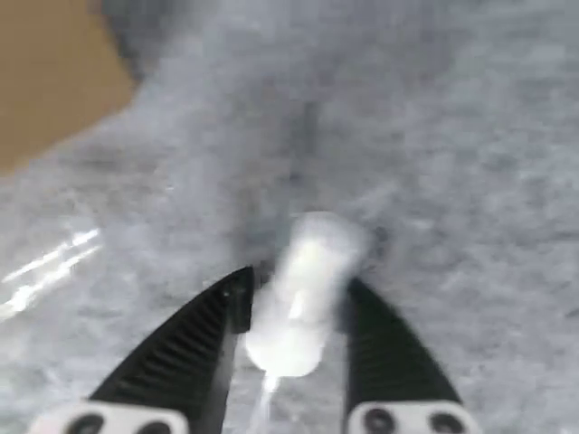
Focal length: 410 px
The estimated depth of the spot at column 232, row 39 from the camera is 0.114m.
The estimated depth of the spot at column 41, row 353 from the camera is 0.164m.
The estimated depth of the spot at column 78, row 188 from the camera is 0.134m.
The estimated depth of the spot at column 548, row 344 from the camera is 0.154m.
The estimated depth of the spot at column 128, row 143 from the camera is 0.128m.
